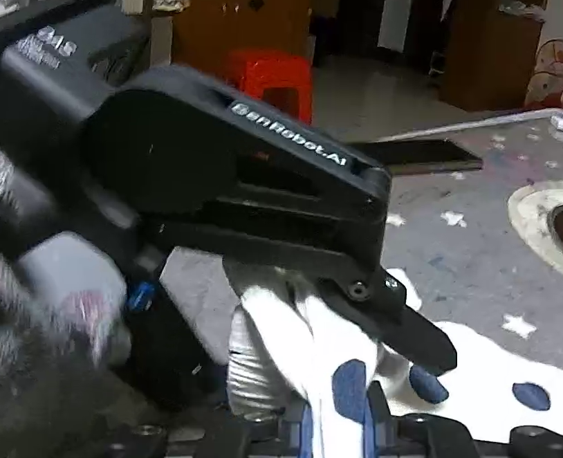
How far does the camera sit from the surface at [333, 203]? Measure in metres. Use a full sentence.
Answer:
From the viewpoint of this photo, the surface at [333, 203] is 0.137 metres away.
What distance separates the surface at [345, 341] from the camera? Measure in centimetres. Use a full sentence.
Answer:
From where the picture was taken, the surface at [345, 341] is about 14.9 centimetres away.
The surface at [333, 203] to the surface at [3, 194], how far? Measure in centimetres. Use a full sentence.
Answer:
A string stretched from the surface at [333, 203] to the surface at [3, 194] would measure 8.5 centimetres.
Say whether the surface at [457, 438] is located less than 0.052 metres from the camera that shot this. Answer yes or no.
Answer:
no
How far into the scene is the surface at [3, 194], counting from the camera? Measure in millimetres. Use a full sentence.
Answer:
The camera sees the surface at [3, 194] at a depth of 112 millimetres.
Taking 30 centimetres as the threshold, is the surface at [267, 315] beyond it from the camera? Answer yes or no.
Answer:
no
